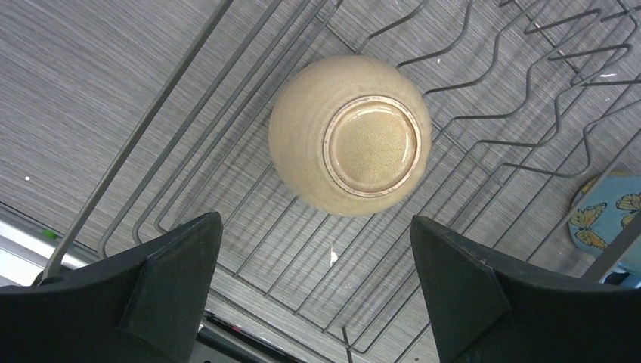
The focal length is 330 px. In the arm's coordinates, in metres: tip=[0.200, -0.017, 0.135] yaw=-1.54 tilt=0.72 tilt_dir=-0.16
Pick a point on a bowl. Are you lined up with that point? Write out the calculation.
Bowl: pixel (350, 122)
Going straight down, the gripper lands at: (299, 195)
Offset right in the picture ≈ 0.026 m
Offset up in the picture ≈ 0.045 m
Picture right, in the arm's axes = (cos(yaw), sin(yaw)) = (cos(-1.54), sin(-1.54)) = (0.031, -1.000)
Picture up, in the arm's axes = (-sin(yaw), cos(yaw)) = (1.000, 0.031)
Move = offset right × picture right + offset up × picture up = 0.026 × (0.031, -1.000) + 0.045 × (1.000, 0.031) = (0.046, -0.025) m
New position = tip + move = (0.200, -0.017) + (0.046, -0.025) = (0.246, -0.042) m
Distance to move = √(0.046² + (-0.025)²) = 0.052 m
Lined up (within 0.02 m)? 0.052 ≥ 0.02, so no
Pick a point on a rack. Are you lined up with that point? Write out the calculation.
Rack: pixel (537, 140)
Going straight down, the gripper lands at: (299, 195)
Offset right in the picture ≈ 0.225 m
Offset up in the picture ≈ 0.033 m
Picture right, in the arm's axes = (cos(yaw), sin(yaw)) = (cos(-1.54), sin(-1.54)) = (0.031, -1.000)
Picture up, in the arm's axes = (-sin(yaw), cos(yaw)) = (1.000, 0.031)
Move = offset right × picture right + offset up × picture up = 0.225 × (0.031, -1.000) + 0.033 × (1.000, 0.031) = (0.040, -0.224) m
New position = tip + move = (0.200, -0.017) + (0.040, -0.224) = (0.240, -0.241) m
Distance to move = √(0.040² + (-0.224)²) = 0.228 m
Lined up (within 0.02 m)? 0.228 ≥ 0.02, so no
